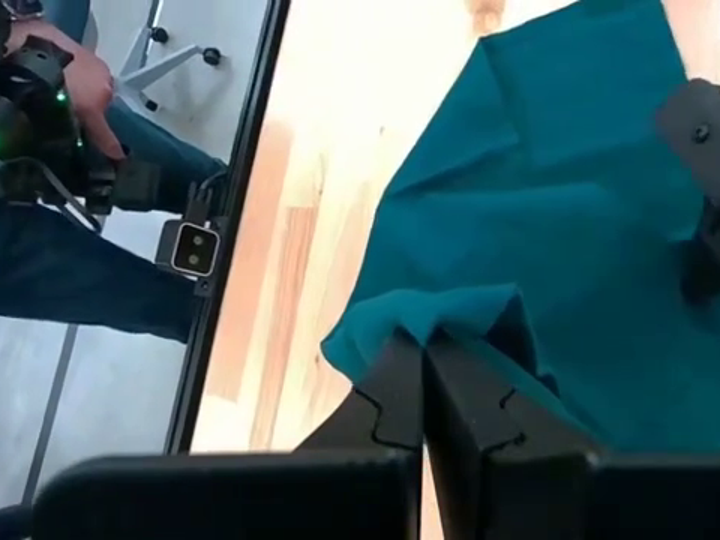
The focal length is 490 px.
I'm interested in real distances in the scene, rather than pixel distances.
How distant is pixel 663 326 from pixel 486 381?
0.249 meters

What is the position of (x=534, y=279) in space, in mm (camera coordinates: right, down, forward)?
(112, 6, 308)

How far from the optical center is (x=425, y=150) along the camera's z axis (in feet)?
1.232

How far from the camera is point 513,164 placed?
339 mm

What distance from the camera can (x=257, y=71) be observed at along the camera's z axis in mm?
506

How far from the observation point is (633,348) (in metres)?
0.276

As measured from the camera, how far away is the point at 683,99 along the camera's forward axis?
0.568 ft

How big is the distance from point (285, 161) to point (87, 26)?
156.6 cm

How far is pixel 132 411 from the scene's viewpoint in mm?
1779

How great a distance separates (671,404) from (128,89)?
7.167 ft

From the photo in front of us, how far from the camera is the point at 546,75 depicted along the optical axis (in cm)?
34.5

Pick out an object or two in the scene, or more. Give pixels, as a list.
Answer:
- controller [42, 90]

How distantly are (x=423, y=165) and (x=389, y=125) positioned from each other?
0.199 ft

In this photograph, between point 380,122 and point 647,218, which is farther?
point 380,122

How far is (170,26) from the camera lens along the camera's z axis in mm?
2110

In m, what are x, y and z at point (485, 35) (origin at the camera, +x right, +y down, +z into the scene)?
(0.099, -0.185, 0.377)

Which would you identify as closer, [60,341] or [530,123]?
[530,123]

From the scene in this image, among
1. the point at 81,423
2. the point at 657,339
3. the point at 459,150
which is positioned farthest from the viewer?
the point at 81,423
